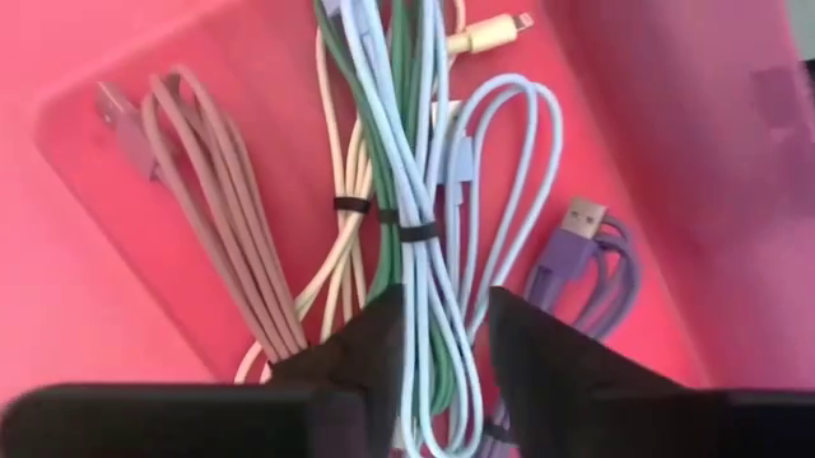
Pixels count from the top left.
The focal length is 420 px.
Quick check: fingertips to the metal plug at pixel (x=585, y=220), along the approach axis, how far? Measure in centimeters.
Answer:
4.1 centimeters
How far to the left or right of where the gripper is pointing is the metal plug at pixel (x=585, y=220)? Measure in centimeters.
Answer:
5.1 centimeters to the right
